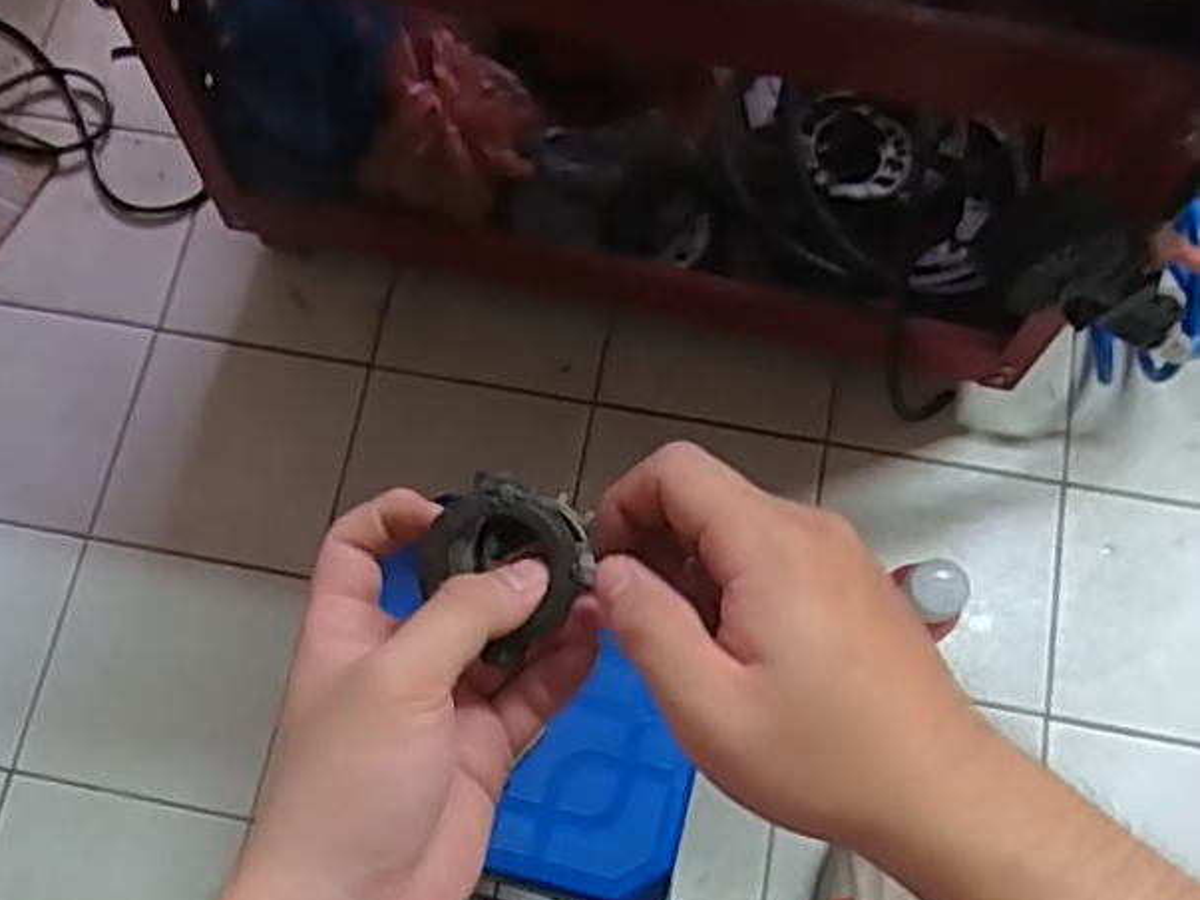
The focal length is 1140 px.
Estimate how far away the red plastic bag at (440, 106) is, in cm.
92.4
